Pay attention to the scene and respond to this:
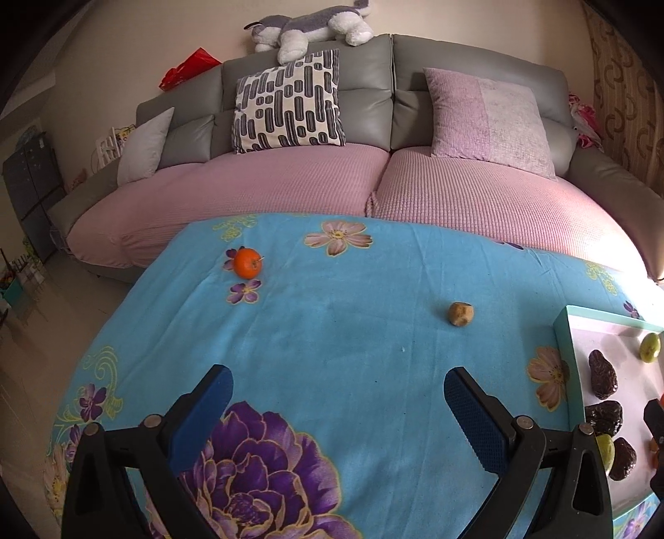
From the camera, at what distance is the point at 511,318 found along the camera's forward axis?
224 mm

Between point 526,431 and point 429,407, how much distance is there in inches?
5.00

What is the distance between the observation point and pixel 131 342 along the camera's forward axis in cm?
22.3

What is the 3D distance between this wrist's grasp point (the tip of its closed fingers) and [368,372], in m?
0.082

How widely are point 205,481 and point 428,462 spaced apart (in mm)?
168

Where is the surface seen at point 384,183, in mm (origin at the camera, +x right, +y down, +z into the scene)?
(107, -247, 532)

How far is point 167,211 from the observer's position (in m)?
0.536

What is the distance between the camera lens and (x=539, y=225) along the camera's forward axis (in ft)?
1.131

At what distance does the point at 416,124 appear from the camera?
0.696 metres

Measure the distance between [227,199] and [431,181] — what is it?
0.435 meters

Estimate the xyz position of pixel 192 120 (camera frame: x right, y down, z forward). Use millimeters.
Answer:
(-705, -841, 886)

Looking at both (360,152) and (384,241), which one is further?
(360,152)

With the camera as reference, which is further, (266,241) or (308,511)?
(266,241)

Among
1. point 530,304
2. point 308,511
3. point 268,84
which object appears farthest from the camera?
point 268,84

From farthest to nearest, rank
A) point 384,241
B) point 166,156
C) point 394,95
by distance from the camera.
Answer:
point 166,156 > point 394,95 > point 384,241

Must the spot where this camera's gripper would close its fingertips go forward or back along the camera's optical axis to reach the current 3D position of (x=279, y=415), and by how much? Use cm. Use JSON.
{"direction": "forward", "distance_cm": 4.8}

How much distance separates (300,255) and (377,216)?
19.1 cm

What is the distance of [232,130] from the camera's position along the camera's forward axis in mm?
697

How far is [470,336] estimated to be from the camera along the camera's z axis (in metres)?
0.216

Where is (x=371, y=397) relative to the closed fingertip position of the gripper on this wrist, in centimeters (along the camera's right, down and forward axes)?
(2.8, 4.7, 5.6)

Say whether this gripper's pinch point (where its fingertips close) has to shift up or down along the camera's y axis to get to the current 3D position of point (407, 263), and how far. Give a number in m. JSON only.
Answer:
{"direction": "up", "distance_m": 0.069}

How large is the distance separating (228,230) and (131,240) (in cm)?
50.1

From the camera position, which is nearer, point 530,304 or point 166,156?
point 530,304

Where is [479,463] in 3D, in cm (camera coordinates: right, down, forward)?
(10.6, 12.7, 13.5)

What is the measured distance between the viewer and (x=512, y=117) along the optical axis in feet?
1.549

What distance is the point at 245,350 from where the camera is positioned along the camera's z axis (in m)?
0.222

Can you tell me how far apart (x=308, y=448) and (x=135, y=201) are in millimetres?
949
